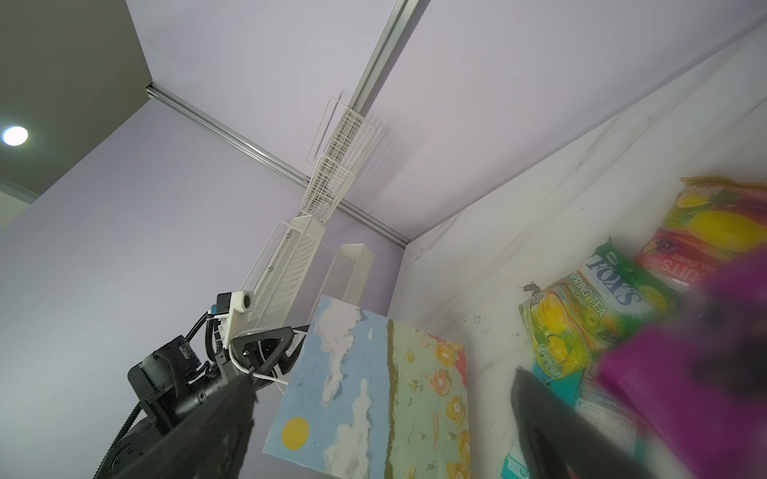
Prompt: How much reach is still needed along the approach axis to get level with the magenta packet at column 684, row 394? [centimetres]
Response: 5.9 centimetres.

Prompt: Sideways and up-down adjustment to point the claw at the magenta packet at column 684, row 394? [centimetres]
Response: 21.0 centimetres right and 8.8 centimetres down.

